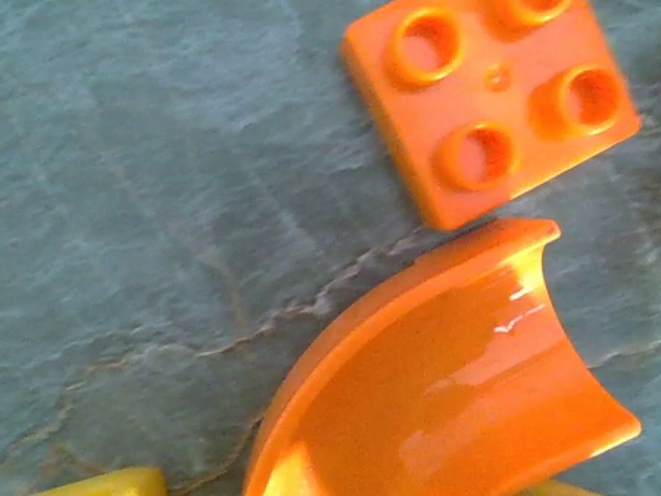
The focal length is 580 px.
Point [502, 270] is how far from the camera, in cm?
7.7cm
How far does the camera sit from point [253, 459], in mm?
79mm
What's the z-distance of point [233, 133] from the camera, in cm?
8.8cm
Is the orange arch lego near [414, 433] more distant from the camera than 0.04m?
yep
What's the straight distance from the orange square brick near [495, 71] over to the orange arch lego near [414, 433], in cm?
5.1cm
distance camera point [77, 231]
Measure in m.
0.087m
